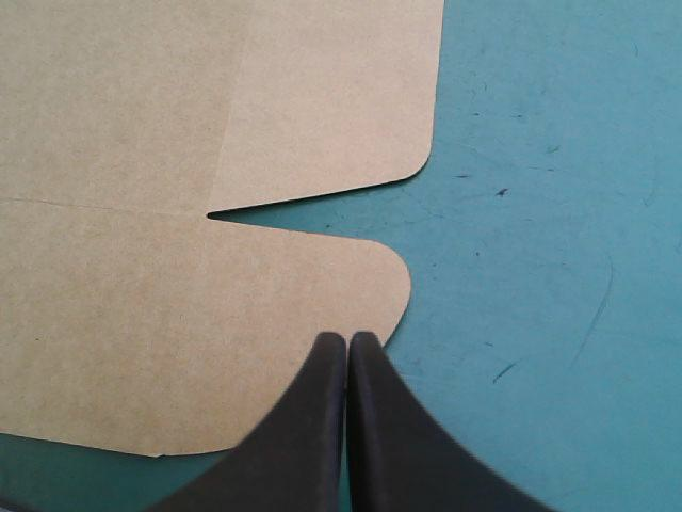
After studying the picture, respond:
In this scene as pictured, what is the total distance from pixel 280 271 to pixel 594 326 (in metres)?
0.13

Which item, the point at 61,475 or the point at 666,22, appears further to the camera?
the point at 666,22

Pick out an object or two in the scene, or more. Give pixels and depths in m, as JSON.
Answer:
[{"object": "box", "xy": [193, 300], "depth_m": 0.227}]

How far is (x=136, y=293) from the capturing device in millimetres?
230

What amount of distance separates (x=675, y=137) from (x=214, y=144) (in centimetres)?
21.5

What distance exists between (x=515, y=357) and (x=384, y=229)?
0.248 ft

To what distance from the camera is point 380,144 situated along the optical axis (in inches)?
9.89

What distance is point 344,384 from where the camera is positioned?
3.93 inches

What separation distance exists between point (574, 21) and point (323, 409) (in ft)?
0.85

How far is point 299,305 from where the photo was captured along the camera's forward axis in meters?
0.22

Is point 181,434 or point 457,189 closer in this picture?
point 181,434

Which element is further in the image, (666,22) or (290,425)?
(666,22)

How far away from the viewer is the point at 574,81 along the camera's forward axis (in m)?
0.26

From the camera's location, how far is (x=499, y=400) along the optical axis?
206mm

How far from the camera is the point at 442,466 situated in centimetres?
7.0

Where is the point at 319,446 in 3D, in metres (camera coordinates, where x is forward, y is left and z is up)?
(0.074, 0.003, -0.030)

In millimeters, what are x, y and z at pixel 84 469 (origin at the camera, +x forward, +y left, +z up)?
(205, 98, -92)

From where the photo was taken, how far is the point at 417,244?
0.759ft
